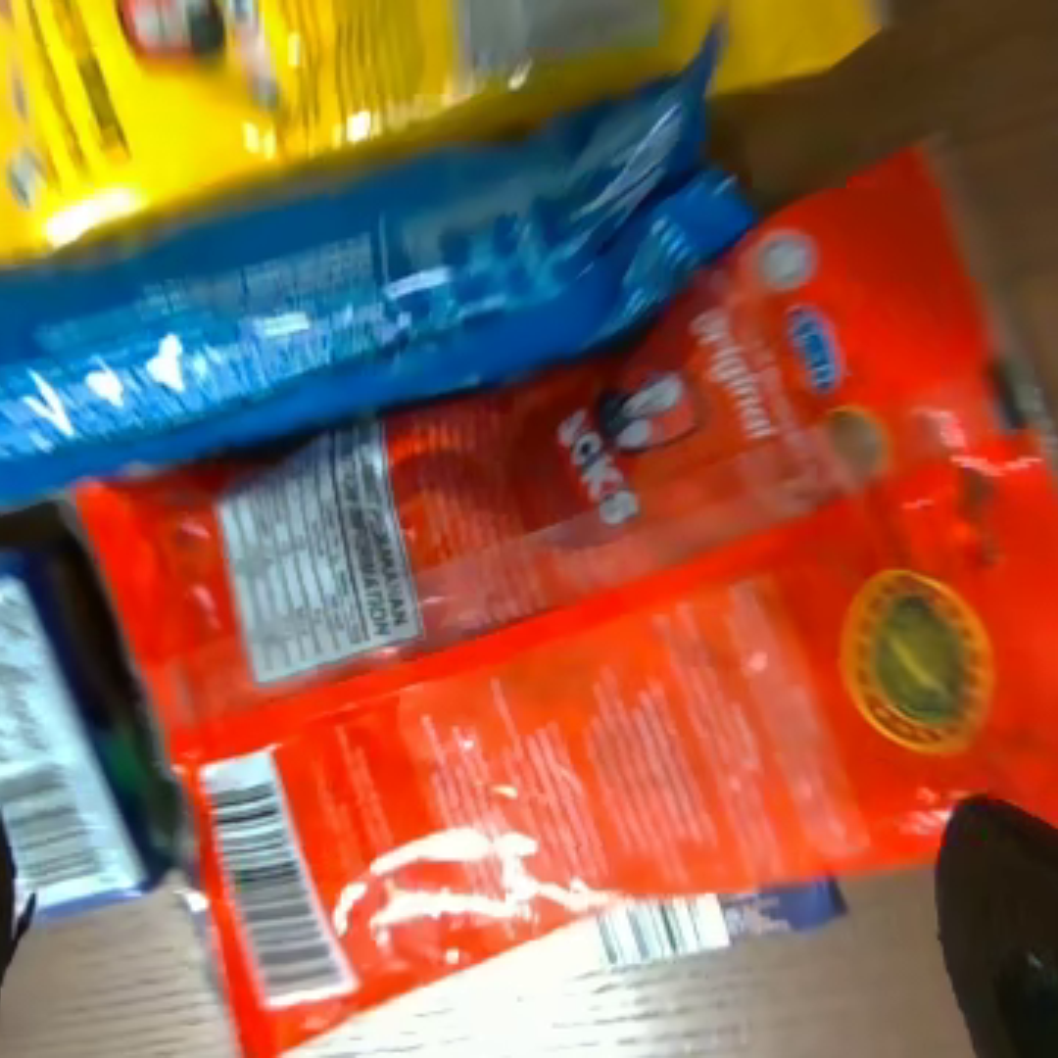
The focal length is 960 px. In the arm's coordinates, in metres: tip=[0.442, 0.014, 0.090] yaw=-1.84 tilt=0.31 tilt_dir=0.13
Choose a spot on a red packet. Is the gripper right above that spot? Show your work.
Red packet: at (618, 677)
Going straight down, the gripper lands at: (503, 707)
Error right in the picture ~ 0.017 m
Error up in the picture ~ 0.005 m
Picture right, in the arm's axes = (cos(yaw), sin(yaw)) = (cos(-1.84), sin(-1.84)) = (-0.266, -0.964)
Picture up, in the arm's axes = (-sin(yaw), cos(yaw)) = (0.964, -0.266)
Move = error right * picture right + error up * picture up = 0.017 * (-0.266, -0.964) + 0.005 * (0.964, -0.266) = (0.000, -0.018) m
New position = tip + move = (0.442, 0.014) + (0.000, -0.018) = (0.442, -0.004) m
Length of the move = sqrt(0.000**2 + (-0.018)**2) = 0.018 m
Lined up (within 0.02 m)? 0.018 < 0.02, so yes
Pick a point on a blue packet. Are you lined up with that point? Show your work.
Blue packet: at (236, 324)
Going straight down, the gripper lands at: (503, 707)
Error right in the picture ~ -0.042 m
Error up in the picture ~ 0.057 m
Picture right, in the arm's axes = (cos(yaw), sin(yaw)) = (cos(-1.84), sin(-1.84)) = (-0.266, -0.964)
Picture up, in the arm's axes = (-sin(yaw), cos(yaw)) = (0.964, -0.266)
Move = error right * picture right + error up * picture up = -0.042 * (-0.266, -0.964) + 0.057 * (0.964, -0.266) = (0.066, 0.025) m
New position = tip + move = (0.442, 0.014) + (0.066, 0.025) = (0.508, 0.039) m
Length of the move = sqrt(0.066**2 + 0.025**2) = 0.071 m
Lined up (within 0.02 m)? 0.071 >= 0.02, so no
